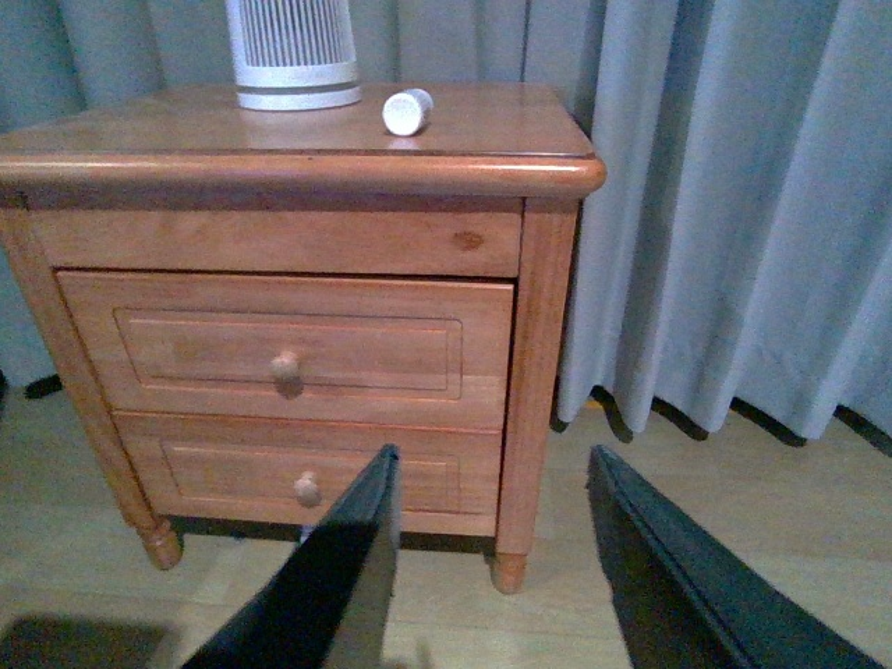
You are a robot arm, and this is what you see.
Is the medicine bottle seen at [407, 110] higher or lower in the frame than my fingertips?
The medicine bottle seen at [407, 110] is higher in the frame.
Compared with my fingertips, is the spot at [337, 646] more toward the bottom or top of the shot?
The spot at [337, 646] is closer to the bottom edge than the fingertips.
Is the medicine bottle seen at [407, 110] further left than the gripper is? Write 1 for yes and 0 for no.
1
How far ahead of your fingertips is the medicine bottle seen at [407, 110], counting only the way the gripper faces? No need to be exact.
Estimated 0.37 metres.
